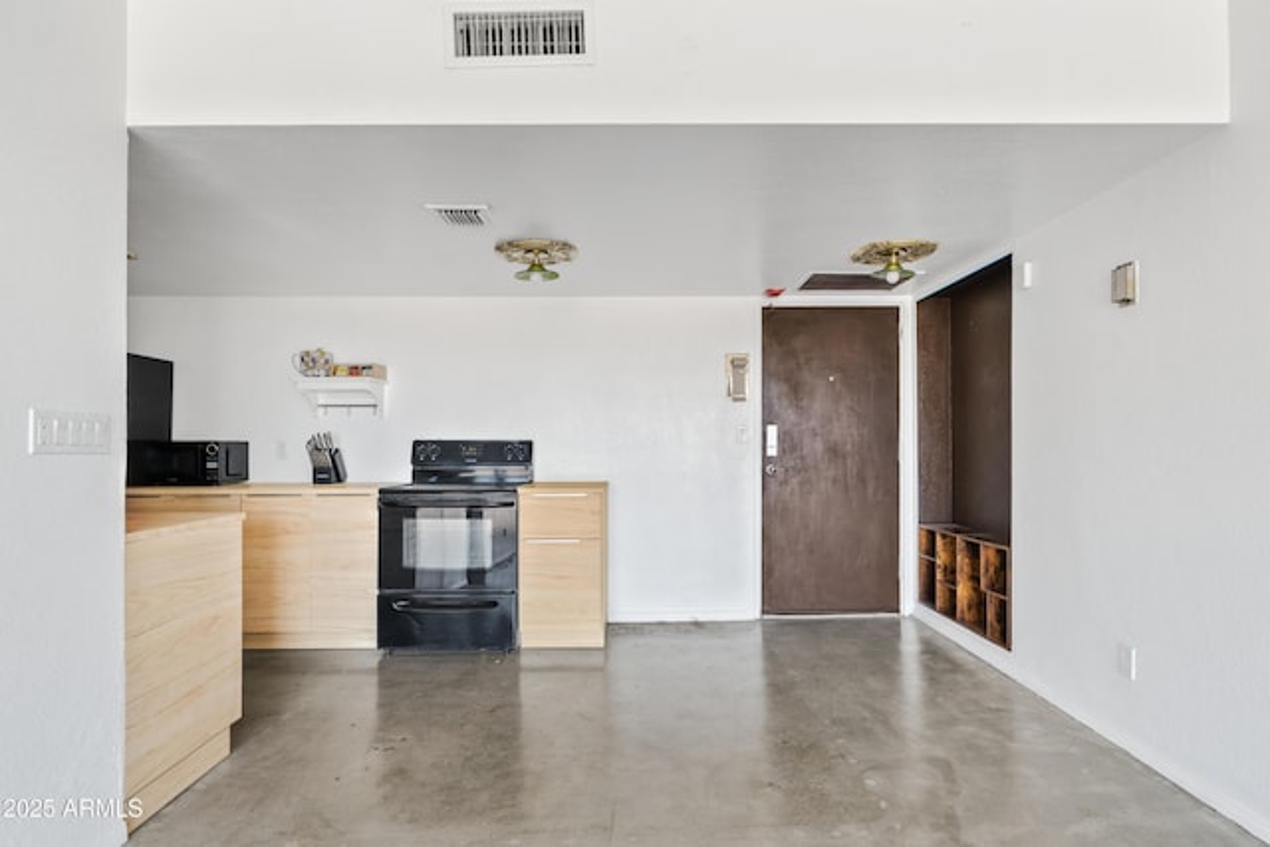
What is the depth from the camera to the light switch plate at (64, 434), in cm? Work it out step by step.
Opposite edges: (27, 431), (112, 431)
True size across the line of sight ≈ 21.2 cm
Size in the image = 112 − 27 = 85 px
Focal length ≈ 670 px
Distance from the camera = focal length × true size ÷ size in the image = 670 × 21.2 ÷ 85 = 167.1 cm
